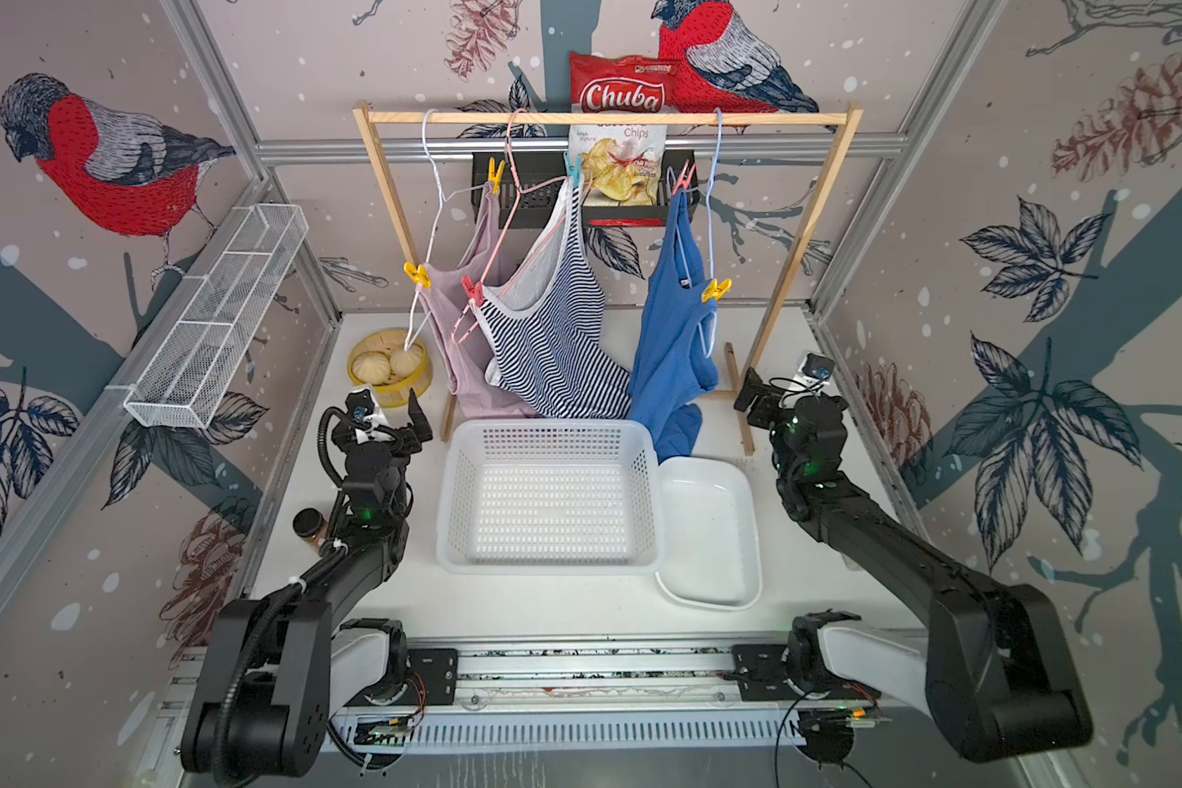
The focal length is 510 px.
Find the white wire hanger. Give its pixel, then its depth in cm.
(409, 337), 64.3 cm
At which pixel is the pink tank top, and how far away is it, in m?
(459, 322), 0.674 m
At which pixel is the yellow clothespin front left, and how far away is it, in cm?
(422, 277), 64.9 cm
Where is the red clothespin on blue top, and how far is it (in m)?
(685, 179), 0.797 m
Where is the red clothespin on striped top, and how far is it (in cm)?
(477, 294), 67.1 cm
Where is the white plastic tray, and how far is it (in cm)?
(712, 499), 92.1 cm
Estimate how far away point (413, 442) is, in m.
0.785
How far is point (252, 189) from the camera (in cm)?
95.4
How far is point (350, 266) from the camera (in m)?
1.185
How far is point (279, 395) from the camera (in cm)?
112.5
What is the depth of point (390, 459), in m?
0.656
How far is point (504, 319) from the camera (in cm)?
76.3
